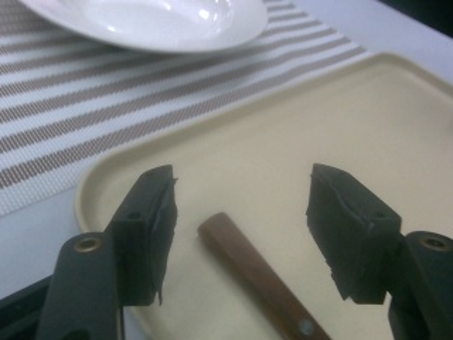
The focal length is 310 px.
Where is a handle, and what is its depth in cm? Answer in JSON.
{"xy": [252, 272], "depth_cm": 14.1}
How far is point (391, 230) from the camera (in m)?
0.068
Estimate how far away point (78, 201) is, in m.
0.137
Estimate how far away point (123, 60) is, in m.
0.238
